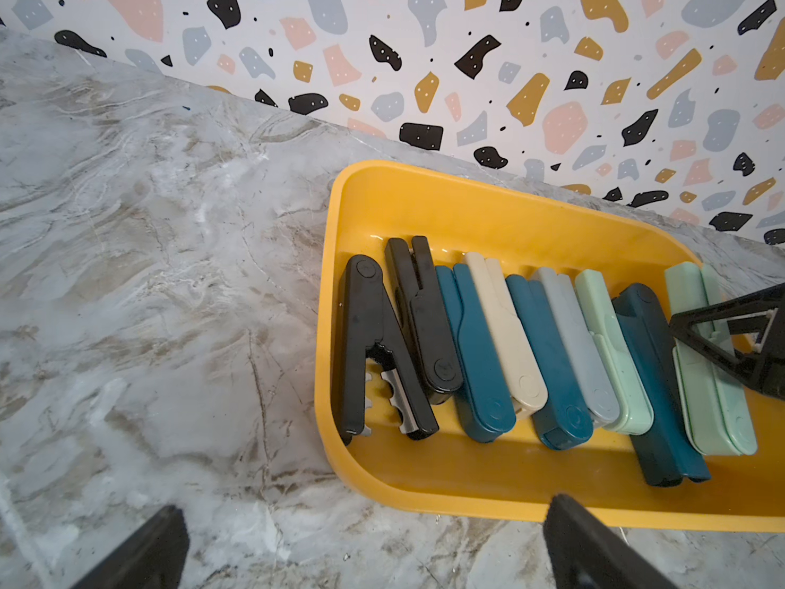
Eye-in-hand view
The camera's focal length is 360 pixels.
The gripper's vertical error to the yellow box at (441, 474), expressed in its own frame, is 109 mm down.
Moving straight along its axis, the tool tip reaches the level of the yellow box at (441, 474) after 108 mm.
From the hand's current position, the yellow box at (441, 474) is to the right.
